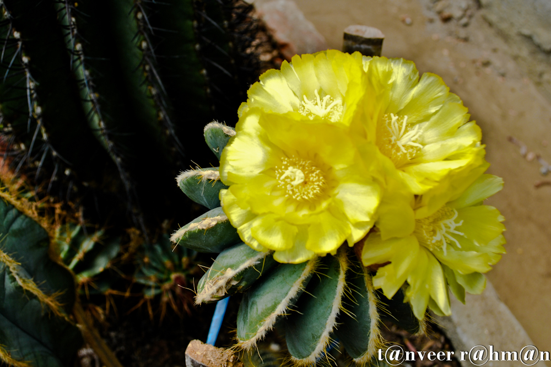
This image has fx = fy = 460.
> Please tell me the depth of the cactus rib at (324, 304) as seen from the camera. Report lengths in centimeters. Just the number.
15.7
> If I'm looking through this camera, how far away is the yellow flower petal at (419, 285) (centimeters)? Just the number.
14.2
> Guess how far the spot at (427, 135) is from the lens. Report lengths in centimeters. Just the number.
15.6
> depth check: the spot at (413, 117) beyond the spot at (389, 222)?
yes
